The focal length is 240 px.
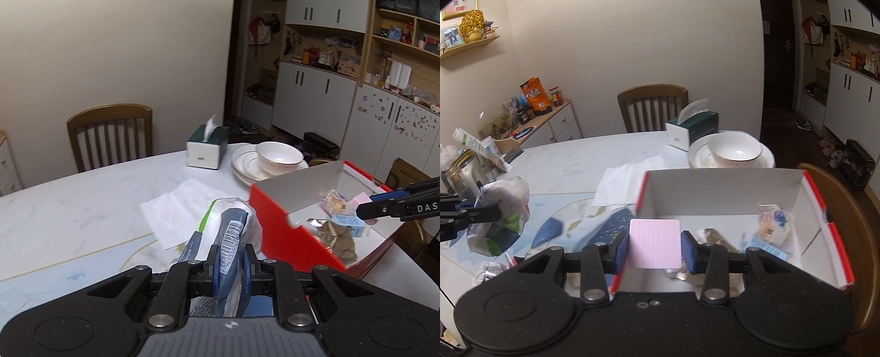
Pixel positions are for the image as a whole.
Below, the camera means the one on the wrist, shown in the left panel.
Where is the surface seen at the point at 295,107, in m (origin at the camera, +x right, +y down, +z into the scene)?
(0.815, -0.784, 2.413)

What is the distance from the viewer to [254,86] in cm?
298.9

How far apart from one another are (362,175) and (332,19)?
6.842 ft

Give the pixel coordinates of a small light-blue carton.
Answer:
(351, 225)

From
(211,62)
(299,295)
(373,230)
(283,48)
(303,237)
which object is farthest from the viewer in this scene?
(283,48)

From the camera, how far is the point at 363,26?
1472 mm

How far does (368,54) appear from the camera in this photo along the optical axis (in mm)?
1574

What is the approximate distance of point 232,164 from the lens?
1.873 feet

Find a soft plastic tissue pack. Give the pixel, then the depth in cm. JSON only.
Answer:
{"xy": [230, 233], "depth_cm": 14.1}

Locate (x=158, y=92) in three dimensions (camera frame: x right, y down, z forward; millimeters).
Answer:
(-339, -473, 1213)

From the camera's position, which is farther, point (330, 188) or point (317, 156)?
point (317, 156)

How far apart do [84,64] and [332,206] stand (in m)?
1.189

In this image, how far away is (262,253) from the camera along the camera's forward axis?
0.400m

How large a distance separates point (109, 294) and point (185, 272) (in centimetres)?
3.2

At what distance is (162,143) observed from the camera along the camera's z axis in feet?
4.530

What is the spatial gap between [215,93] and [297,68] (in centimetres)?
138.0

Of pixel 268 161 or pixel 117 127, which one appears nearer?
pixel 268 161

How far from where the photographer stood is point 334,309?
6.0 cm

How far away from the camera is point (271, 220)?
0.361 meters
